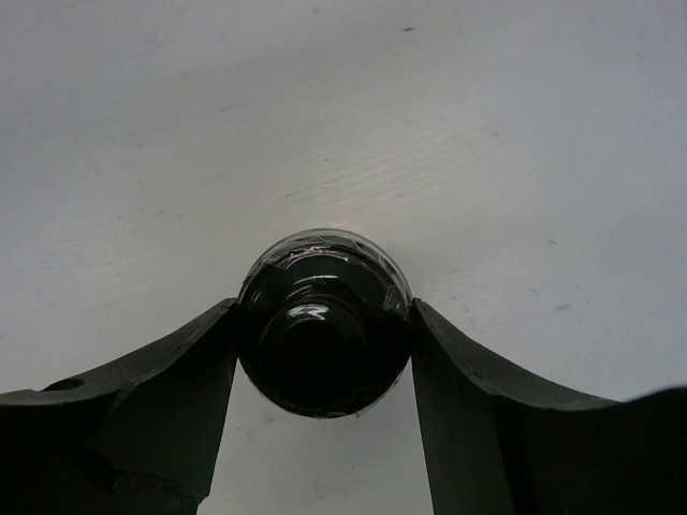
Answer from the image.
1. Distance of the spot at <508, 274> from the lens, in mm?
233 mm
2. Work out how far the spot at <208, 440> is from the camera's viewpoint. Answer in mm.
114 mm
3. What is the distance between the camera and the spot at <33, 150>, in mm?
250 mm
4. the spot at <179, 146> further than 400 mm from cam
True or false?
false
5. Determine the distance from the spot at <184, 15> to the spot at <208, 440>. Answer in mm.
232 mm
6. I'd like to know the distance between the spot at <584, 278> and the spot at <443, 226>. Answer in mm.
82 mm
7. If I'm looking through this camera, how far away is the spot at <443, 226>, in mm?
234 mm
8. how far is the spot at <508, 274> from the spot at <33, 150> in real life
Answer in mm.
288 mm
